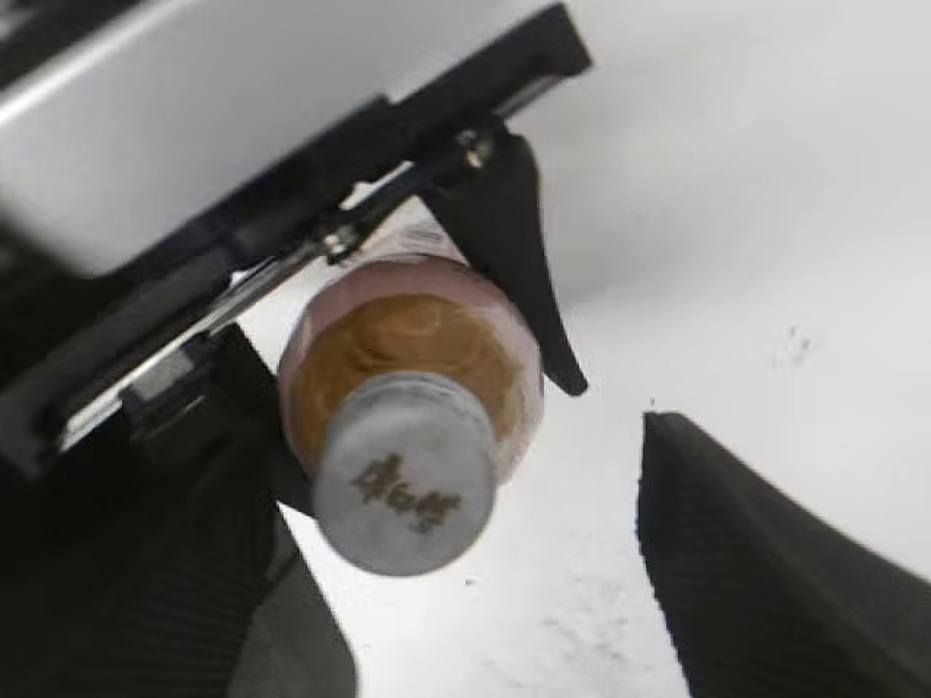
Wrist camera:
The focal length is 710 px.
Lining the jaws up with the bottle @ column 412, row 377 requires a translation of 0.3 inches to the left and 0.6 inches up.
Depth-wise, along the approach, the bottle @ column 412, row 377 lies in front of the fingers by 0.3 inches.
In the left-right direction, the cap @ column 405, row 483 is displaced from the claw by 0.4 inches to the left.
